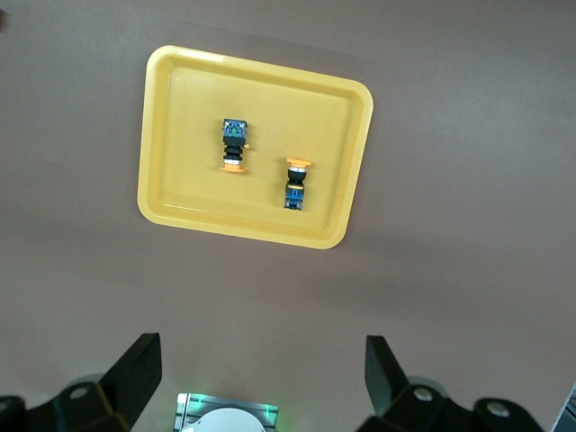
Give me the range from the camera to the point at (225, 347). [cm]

64.6 centimetres

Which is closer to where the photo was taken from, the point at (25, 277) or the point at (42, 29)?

the point at (42, 29)

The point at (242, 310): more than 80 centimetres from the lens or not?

no

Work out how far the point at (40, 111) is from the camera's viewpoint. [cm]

52.8 centimetres

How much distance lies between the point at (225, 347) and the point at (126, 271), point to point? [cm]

22.6 centimetres

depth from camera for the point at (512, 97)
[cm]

54.8 centimetres

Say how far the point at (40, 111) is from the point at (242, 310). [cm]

45.5 centimetres

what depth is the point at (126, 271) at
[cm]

60.0 centimetres

